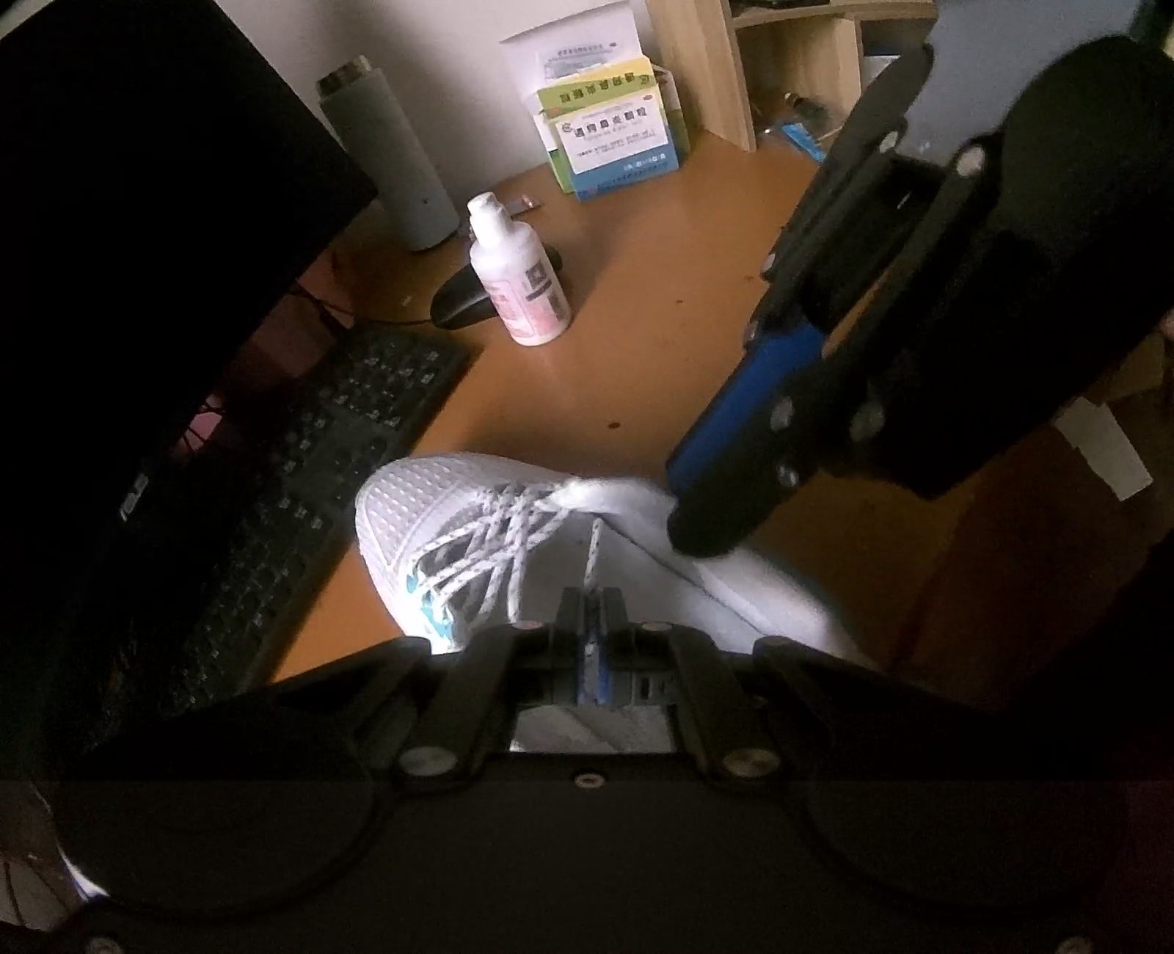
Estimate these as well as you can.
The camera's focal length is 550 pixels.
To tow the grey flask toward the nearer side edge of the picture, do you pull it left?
yes
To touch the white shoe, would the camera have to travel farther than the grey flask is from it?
no
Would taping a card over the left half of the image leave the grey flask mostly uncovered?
no
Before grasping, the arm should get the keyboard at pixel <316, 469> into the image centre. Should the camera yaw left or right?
left
